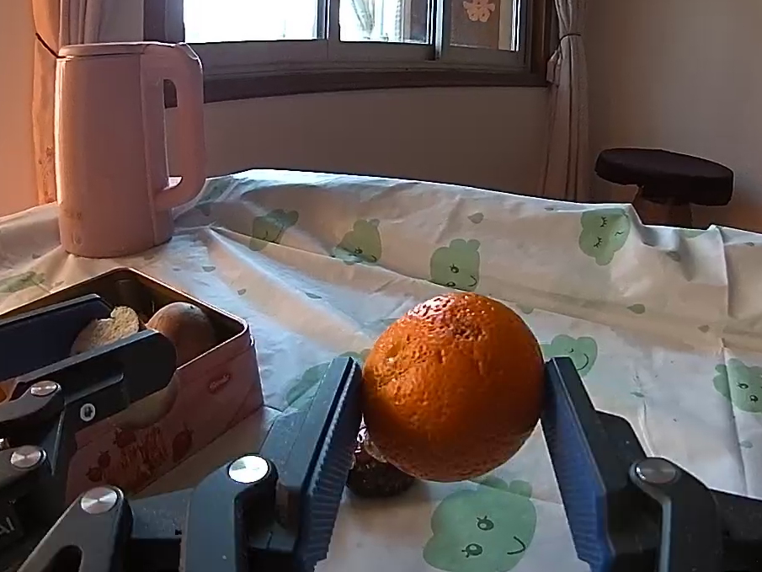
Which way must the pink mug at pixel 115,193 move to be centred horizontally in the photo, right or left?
Right
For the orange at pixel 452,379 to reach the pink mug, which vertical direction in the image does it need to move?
Up
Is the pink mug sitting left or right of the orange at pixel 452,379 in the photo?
Left
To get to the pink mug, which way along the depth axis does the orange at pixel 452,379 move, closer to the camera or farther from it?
Farther
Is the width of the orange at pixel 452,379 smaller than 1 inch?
No
